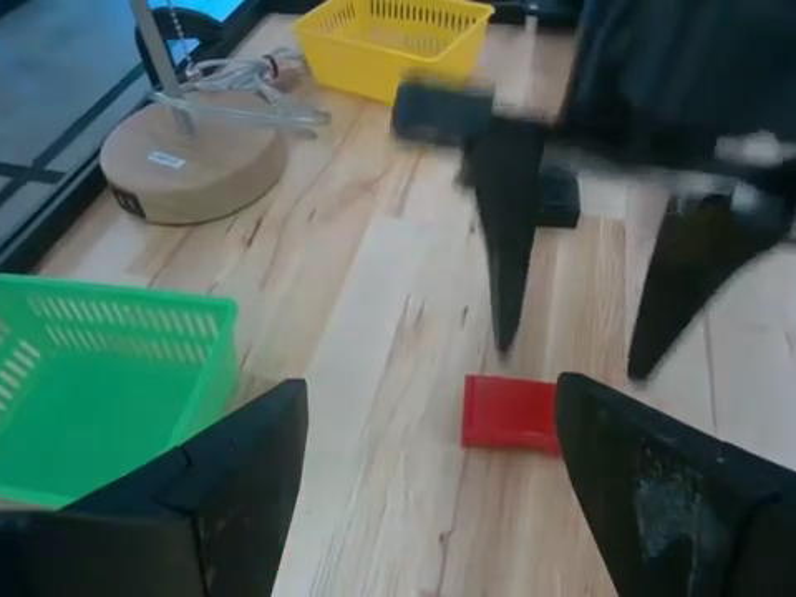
1. Is the red block to the gripper's left or to its right?
Right.
2. Which direction, up or down in its own view, must the hand go to point right at the red block?
Down.
3. left/right distance from the fingertips to the green bin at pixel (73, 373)
[centimetres]
19.9 cm to the left.
4. How much more forward travel do the fingers need to be level with the green bin (centimetres)?
18.9 cm.
5. Let me know the depth of the red block. [centimetres]
27.3 cm.
